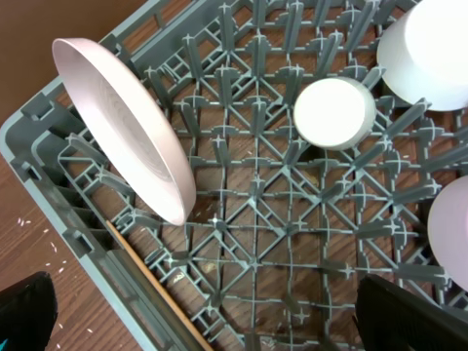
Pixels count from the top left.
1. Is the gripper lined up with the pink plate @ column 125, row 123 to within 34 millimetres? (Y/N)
N
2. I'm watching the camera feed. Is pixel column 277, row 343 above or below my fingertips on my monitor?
below
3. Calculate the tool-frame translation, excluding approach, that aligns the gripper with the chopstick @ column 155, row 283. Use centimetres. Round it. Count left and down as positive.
(+6, +18)
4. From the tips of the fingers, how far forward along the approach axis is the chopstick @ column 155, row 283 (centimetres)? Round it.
19
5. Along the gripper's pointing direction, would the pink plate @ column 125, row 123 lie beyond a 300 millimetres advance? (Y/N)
N
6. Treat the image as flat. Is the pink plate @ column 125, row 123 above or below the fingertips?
above
